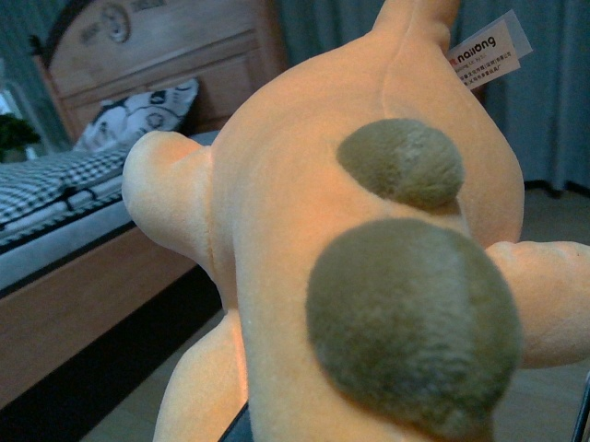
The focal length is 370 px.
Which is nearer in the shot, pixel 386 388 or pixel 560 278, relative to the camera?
pixel 386 388

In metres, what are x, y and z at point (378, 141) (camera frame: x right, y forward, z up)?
(0.015, 0.066, 0.015)

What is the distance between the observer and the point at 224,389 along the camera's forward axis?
0.321 feet

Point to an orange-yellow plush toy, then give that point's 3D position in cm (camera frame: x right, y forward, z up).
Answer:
(304, 231), at (0.2, 6.4, -0.1)

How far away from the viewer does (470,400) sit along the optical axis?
0.048 meters

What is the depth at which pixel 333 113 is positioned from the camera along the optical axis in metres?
0.089

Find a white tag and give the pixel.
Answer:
(489, 44)

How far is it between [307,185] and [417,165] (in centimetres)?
2.0

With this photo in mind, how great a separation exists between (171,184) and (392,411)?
4.02 inches

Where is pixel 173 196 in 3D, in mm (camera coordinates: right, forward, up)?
(-41, 124, 10)

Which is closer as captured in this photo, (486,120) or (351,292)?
(351,292)

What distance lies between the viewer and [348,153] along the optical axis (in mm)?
70

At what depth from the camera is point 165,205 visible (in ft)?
0.411

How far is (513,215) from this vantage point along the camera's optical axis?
12.4cm

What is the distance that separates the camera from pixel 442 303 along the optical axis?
0.049 meters

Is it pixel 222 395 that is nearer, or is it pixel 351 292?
pixel 351 292

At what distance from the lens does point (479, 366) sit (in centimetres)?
4.7

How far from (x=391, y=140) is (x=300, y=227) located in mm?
22
